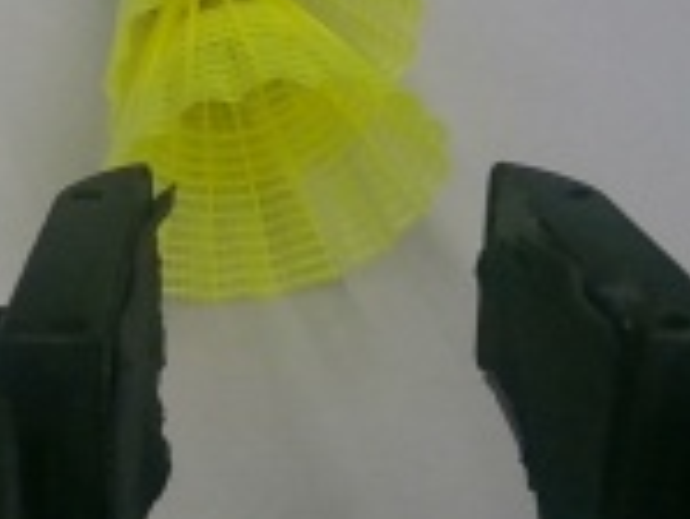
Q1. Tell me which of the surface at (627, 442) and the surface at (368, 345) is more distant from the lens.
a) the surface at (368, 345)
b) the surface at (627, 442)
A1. a

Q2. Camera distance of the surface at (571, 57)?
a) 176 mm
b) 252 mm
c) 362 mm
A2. b

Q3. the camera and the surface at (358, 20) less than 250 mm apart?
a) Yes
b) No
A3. a

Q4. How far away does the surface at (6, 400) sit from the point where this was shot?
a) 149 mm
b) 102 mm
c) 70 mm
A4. c

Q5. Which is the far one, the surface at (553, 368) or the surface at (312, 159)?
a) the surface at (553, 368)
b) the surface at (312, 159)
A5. b

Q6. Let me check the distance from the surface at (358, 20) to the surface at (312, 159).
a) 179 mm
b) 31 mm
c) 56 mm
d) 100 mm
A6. b

